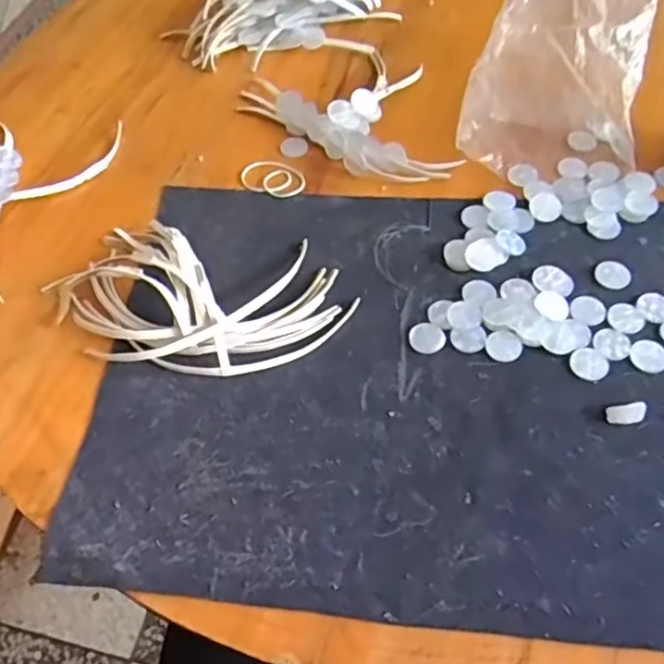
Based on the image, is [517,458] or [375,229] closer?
[517,458]

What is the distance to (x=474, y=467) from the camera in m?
0.43

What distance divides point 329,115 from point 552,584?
0.43m

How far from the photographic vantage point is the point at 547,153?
588mm

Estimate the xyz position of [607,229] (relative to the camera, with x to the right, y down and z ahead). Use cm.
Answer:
(21.9, -8.1, 53.1)

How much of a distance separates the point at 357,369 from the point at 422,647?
18.7 cm

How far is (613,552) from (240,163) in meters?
0.43

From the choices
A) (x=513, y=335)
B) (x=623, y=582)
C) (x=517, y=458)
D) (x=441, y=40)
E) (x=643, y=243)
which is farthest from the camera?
(x=441, y=40)

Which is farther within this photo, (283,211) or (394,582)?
(283,211)

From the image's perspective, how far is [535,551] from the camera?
15.57 inches

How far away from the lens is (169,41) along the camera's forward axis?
70.8 centimetres

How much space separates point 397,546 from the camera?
40.1 centimetres

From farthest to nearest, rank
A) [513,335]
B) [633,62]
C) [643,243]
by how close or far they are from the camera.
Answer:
[633,62], [643,243], [513,335]

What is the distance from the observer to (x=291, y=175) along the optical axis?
1.931 ft

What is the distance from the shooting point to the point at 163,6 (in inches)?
29.56

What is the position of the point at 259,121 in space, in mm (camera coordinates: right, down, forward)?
(-70, -201, 625)

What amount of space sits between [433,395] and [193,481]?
0.17 metres

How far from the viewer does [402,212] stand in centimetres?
55.8

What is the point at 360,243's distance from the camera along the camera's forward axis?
53.9cm

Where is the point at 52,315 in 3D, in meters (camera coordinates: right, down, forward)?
(-0.218, -0.013, 0.500)

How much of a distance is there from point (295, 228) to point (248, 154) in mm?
105
